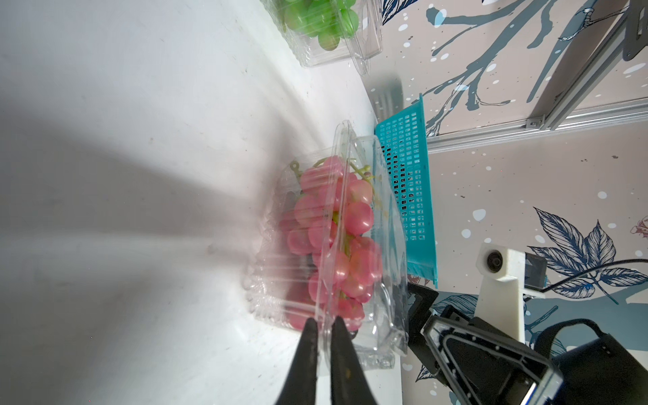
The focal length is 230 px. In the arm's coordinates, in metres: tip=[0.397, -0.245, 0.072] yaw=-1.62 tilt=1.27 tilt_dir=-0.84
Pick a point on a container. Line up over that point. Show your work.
Container: at (329, 30)
Where the gripper would land: (222, 315)
Offset right in the image ~ 0.034 m
Offset up in the image ~ 0.189 m
Image right, in the arm's axes = (cos(yaw), sin(yaw)) = (cos(-1.62), sin(-1.62)) = (-0.049, -0.999)
Image up, in the arm's axes = (-sin(yaw), cos(yaw)) = (0.999, -0.049)
Move = offset right * image right + offset up * image up = 0.034 * (-0.049, -0.999) + 0.189 * (0.999, -0.049) = (0.187, -0.043) m
New position = tip + move = (0.397, -0.245) + (0.187, -0.043) = (0.584, -0.288) m
Length of the move = sqrt(0.187**2 + (-0.043)**2) = 0.192 m
Lined up before the move (within 0.02 m)? 0.192 >= 0.02, so no
